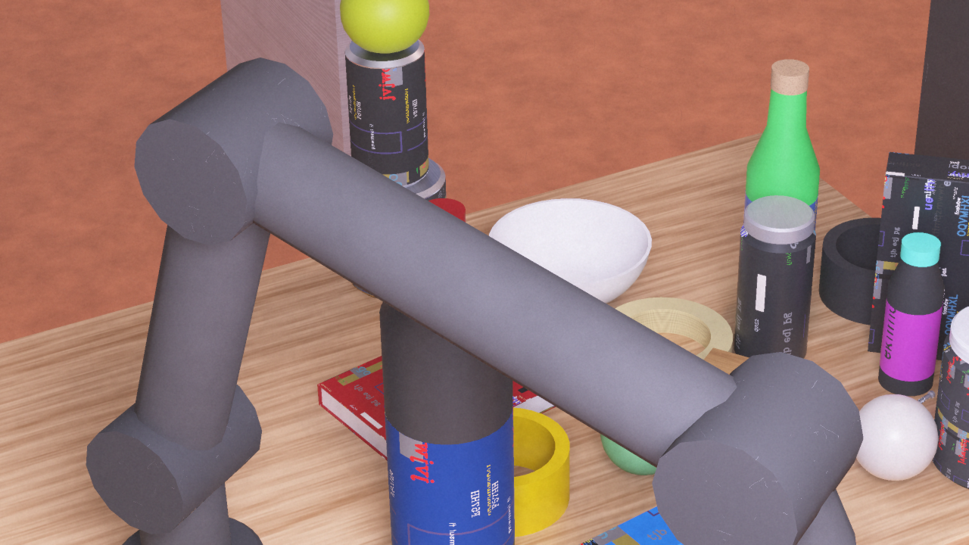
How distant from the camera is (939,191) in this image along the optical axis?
1636mm

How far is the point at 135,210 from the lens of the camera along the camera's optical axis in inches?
140.02

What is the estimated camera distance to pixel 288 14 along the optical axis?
3.445m

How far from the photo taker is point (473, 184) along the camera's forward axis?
3612 mm

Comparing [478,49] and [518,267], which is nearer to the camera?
[518,267]

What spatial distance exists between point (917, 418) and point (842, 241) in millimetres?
286

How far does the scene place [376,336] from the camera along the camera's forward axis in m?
1.764

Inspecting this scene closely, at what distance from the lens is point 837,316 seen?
5.834ft

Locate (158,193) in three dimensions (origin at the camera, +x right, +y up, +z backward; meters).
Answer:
(-0.194, 0.047, -1.237)

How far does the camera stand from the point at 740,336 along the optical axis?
170.6cm

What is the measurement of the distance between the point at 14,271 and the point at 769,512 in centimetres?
251.6

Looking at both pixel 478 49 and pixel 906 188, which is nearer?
pixel 906 188

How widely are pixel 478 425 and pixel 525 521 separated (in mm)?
178

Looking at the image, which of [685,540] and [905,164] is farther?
[905,164]

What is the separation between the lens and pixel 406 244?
1.166 m

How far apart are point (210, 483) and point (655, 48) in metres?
2.753

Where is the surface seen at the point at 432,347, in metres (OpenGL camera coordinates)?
(-0.034, -0.049, -1.341)

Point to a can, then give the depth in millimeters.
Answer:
(388,111), 1717 millimeters
